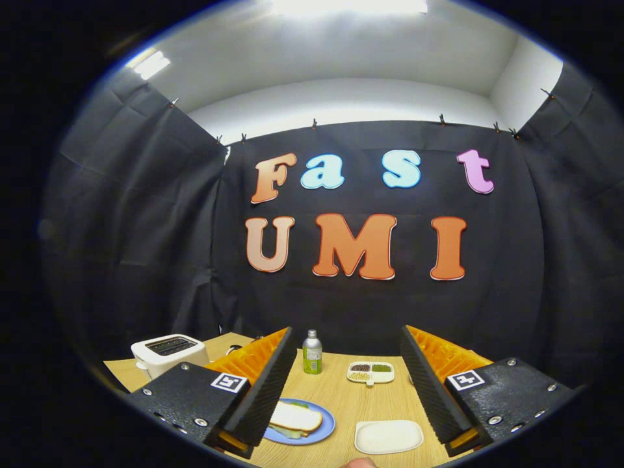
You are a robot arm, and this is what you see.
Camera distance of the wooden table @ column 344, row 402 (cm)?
~38.5 cm.
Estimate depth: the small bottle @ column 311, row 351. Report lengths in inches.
~22.8 in.
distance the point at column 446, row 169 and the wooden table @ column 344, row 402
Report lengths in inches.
~46.1 in.
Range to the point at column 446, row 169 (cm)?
~85.9 cm.
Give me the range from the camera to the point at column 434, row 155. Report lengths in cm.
~90.0 cm.
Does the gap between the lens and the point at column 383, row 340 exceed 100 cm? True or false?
False.
